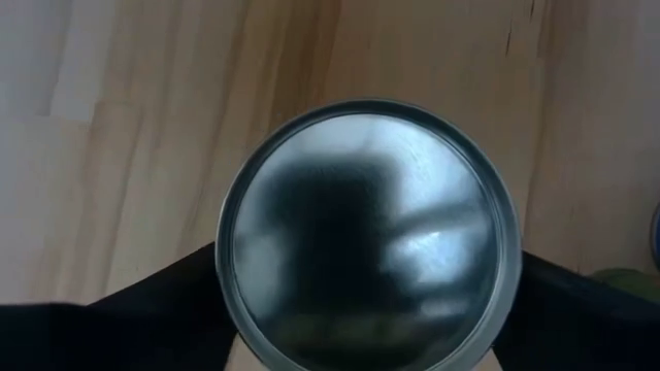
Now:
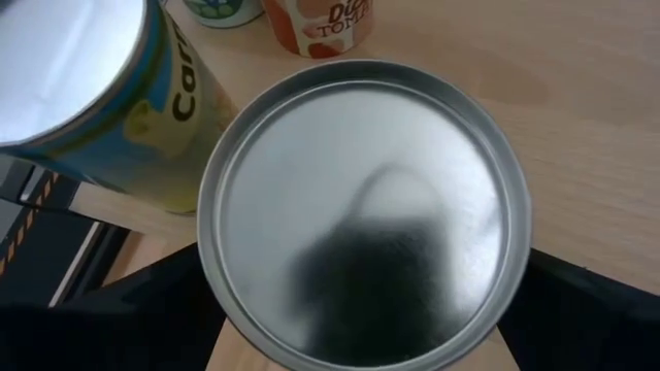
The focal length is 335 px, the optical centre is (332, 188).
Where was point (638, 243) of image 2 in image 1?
out of view
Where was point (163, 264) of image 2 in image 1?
on the gripper
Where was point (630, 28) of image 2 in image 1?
out of view
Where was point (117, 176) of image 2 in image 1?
out of view
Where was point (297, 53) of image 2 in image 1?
out of view
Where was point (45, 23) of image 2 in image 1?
out of view
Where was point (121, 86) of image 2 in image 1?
out of view
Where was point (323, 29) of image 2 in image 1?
out of view
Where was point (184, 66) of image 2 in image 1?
out of view
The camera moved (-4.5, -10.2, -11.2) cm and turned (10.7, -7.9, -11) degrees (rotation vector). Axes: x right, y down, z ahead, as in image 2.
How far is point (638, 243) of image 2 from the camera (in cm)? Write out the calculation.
In image 1: out of view, so can't triangulate
Depth by eye ≈ 15.1 cm
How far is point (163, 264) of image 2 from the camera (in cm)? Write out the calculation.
In image 1: it moves with the camera, so can't triangulate
Depth by eye ≈ 7.6 cm
